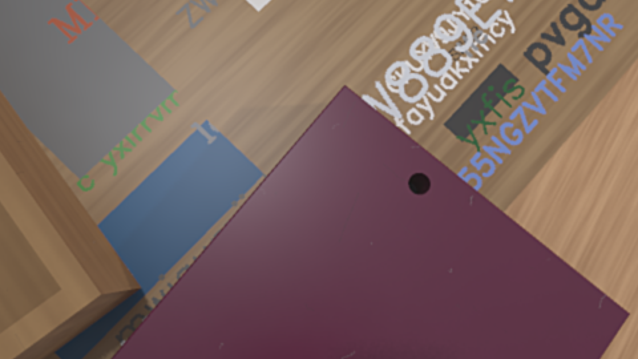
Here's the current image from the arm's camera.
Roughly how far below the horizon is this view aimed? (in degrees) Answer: 81°
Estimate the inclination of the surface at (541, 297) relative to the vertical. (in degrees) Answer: 90°
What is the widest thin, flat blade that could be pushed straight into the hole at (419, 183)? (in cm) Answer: 0.6 centimetres
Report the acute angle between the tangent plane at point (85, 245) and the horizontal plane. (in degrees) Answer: 90°
